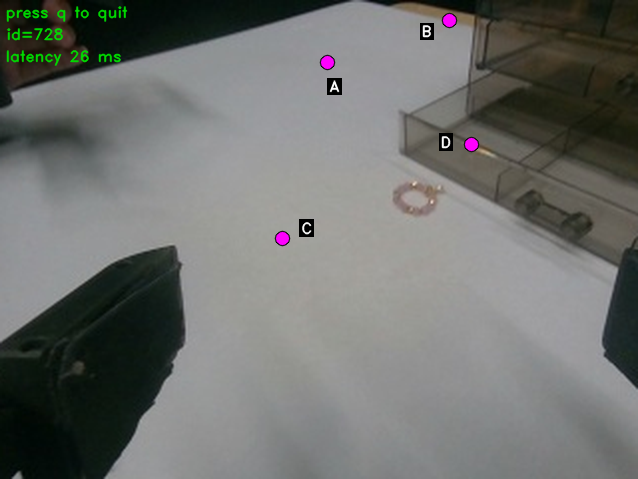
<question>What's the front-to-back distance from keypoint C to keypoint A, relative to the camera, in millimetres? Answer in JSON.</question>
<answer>{"estimate_mm": 200}</answer>
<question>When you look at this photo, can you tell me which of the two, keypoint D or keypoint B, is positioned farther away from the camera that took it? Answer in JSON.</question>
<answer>{"estimate": "keypoint B"}</answer>
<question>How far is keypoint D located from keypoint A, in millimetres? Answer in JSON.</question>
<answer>{"estimate_mm": 252}</answer>
